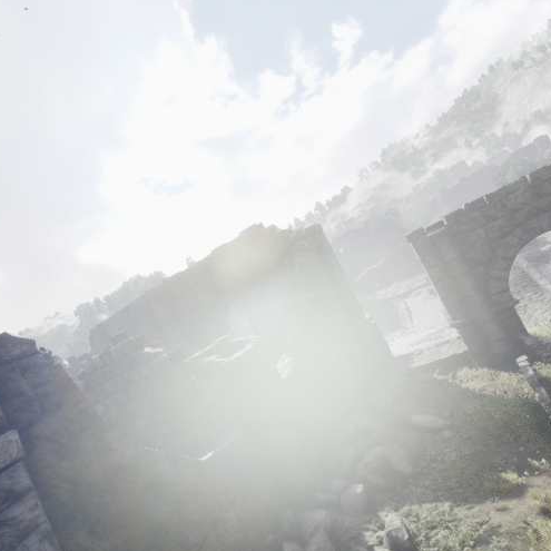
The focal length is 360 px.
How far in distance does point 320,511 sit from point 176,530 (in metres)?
2.77

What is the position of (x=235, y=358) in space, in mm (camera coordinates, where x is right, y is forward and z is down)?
(-877, 7509, 1797)

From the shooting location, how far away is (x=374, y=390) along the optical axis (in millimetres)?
13942

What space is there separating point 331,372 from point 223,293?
878cm

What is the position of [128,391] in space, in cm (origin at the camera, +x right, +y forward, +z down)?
(-405, 943, 319)

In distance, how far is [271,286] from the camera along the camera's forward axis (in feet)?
59.1

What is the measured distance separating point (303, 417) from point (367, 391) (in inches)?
227

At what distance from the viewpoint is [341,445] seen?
957 centimetres

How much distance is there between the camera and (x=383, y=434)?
362 inches

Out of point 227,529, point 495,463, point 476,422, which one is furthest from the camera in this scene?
point 476,422

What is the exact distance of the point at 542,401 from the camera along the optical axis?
748 cm

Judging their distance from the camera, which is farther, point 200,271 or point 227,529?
point 200,271

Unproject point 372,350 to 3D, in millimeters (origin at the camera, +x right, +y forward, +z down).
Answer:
(4268, 16216, 3381)

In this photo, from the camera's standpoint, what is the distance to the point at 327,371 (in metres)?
12.0

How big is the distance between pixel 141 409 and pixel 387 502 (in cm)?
629

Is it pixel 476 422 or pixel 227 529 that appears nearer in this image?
pixel 227 529

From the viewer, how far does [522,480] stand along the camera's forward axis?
632 cm

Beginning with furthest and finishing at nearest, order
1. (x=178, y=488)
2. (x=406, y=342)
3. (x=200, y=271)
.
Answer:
(x=406, y=342) → (x=200, y=271) → (x=178, y=488)

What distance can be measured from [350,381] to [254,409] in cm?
654

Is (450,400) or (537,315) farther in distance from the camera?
(537,315)

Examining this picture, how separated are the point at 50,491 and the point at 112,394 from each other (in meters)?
6.01

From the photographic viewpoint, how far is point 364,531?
621cm

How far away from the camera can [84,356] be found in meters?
25.0
